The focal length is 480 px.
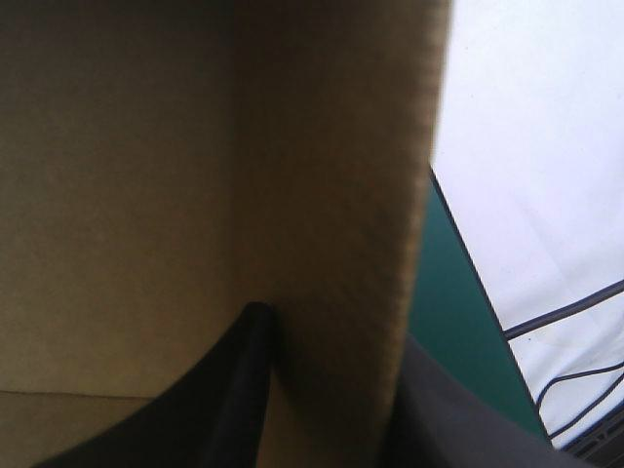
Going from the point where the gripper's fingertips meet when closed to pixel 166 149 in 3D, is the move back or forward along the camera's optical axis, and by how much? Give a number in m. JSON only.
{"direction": "forward", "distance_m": 0.029}

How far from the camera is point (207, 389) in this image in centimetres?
8.0

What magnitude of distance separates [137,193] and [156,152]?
0.050 feet

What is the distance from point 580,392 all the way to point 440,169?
0.698 feet

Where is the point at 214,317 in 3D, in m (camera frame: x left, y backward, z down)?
(0.035, -0.176, 0.039)

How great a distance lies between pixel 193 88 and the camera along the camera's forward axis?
14.6 cm

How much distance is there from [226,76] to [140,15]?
0.029 metres

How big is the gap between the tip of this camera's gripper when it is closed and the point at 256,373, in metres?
0.027

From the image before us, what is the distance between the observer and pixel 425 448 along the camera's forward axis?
64 mm

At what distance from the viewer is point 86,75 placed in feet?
0.464

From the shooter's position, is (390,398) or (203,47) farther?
(203,47)

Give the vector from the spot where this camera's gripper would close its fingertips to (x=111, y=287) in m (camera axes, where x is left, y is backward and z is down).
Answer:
(0.070, -0.044, -0.006)

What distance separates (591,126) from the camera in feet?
1.010

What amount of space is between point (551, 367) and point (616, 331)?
0.054 metres

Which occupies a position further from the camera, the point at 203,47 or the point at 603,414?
the point at 603,414

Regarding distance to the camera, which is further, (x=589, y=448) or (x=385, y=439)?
(x=589, y=448)

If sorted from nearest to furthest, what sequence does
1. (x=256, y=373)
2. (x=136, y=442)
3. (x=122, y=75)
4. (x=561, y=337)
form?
(x=136, y=442) < (x=256, y=373) < (x=122, y=75) < (x=561, y=337)

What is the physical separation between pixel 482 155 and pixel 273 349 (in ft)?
0.733

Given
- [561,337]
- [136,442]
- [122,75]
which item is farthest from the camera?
[561,337]

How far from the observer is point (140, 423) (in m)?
0.069

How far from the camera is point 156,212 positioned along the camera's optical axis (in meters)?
0.159

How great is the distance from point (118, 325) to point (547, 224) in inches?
10.55

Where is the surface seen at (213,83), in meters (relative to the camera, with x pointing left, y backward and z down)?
(0.030, -0.146, -0.039)

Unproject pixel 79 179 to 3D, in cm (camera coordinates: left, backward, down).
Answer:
(7.2, -15.2, -1.0)

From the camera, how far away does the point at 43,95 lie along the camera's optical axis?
0.142m

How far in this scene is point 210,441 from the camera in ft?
0.211

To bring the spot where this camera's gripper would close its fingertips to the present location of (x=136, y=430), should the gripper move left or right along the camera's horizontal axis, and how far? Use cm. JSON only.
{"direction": "left", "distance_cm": 2.5}
